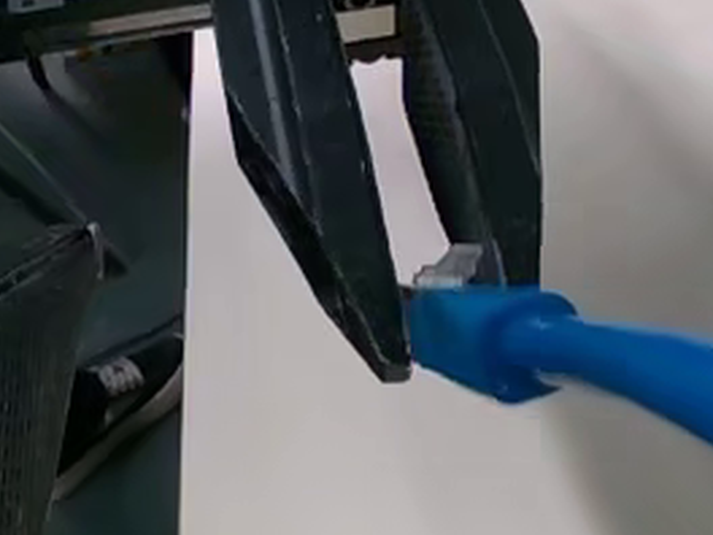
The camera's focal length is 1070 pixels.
please estimate depth for the spot at (603, 533)
[cm] No need to be exact.
~22cm.
what is distance of the spot at (673, 514) to the camera
[cm] No need to be exact.
~22cm.
The spot at (649, 398) from the spot at (611, 79), distance (cm)? No need to be exact.
~25cm.
